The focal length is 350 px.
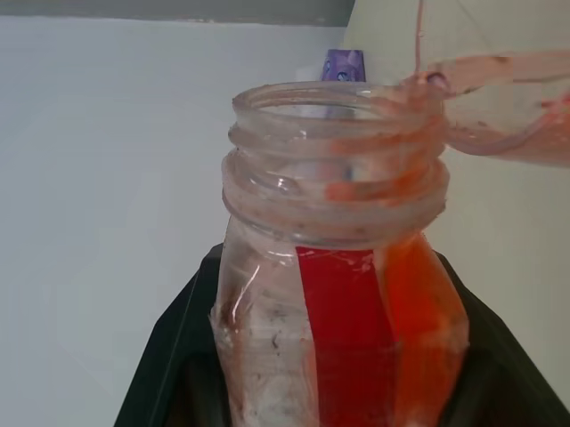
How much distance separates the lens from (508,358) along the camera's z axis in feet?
0.214

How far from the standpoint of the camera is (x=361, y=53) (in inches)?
24.27

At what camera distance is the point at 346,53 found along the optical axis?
1.996ft

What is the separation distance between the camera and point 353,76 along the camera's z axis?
600 millimetres

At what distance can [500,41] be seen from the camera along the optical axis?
0.926 ft

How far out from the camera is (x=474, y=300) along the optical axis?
0.076 m

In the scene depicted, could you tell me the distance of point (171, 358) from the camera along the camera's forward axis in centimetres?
6.1

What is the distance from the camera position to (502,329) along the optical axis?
0.233 ft

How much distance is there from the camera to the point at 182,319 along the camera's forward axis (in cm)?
6.7
